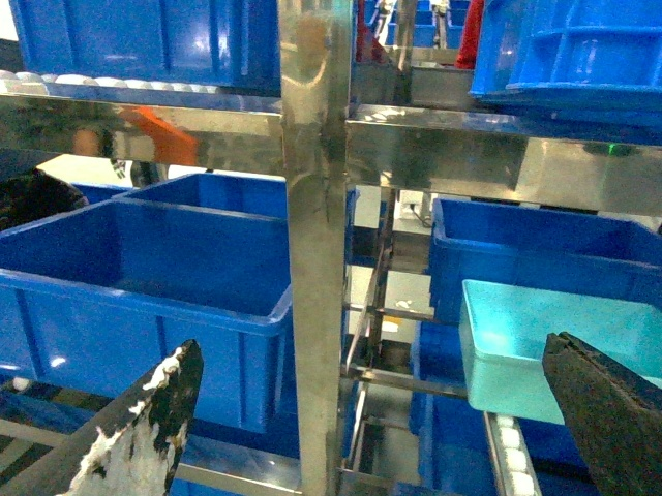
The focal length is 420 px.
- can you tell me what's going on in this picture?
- a gripper's dark fingers are facing a metal rack that holds several blue plastic bins and a lighter teal one.
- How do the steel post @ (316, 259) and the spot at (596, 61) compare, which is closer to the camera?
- the spot at (596, 61)
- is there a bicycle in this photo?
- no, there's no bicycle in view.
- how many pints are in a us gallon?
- there are 8 pints in a us gallon.
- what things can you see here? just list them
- blue bins, a teal bin, metal posts and rails, rollers, dark gripper fingers
